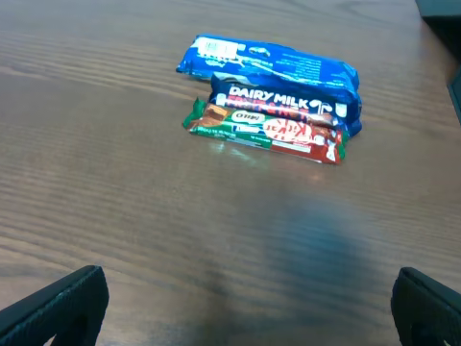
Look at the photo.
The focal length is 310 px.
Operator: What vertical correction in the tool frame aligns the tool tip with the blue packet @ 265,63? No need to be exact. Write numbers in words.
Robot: Thirty-six millimetres up
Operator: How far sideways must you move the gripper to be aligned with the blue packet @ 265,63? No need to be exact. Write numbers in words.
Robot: Seventeen millimetres right
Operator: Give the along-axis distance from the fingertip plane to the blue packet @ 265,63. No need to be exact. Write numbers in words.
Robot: Two hundred thirty-four millimetres
